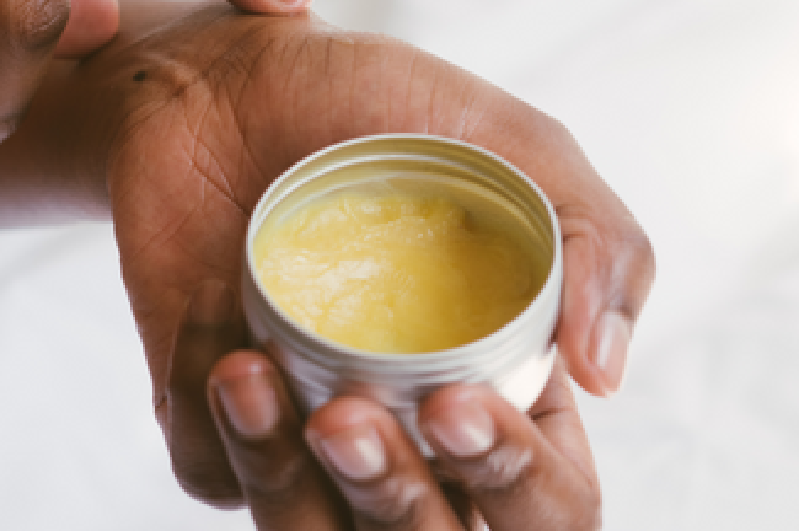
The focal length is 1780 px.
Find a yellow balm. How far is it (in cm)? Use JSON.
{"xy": [397, 271], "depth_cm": 39.7}
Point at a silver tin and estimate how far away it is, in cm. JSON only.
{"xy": [426, 369], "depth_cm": 35.1}
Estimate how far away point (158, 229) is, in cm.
45.8
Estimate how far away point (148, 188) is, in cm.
46.7
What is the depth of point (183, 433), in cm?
40.2
